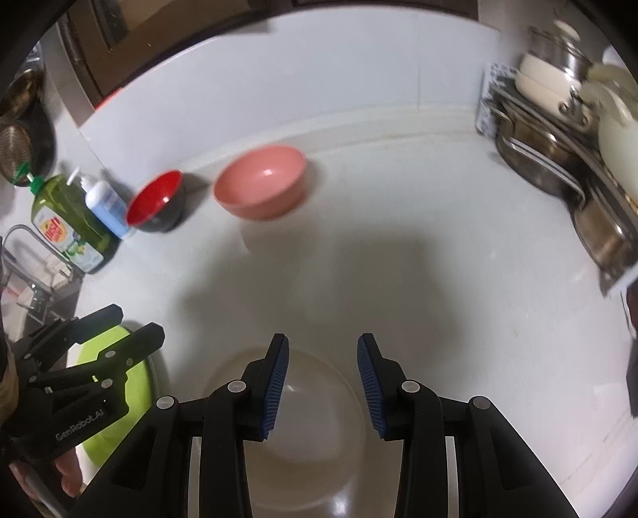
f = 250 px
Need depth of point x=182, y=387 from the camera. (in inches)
8.1 inches, roughly.

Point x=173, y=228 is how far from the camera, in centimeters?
Roughly 33.6 centimeters.

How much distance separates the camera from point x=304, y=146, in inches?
Roughly 13.9 inches.

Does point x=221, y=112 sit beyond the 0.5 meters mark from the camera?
no

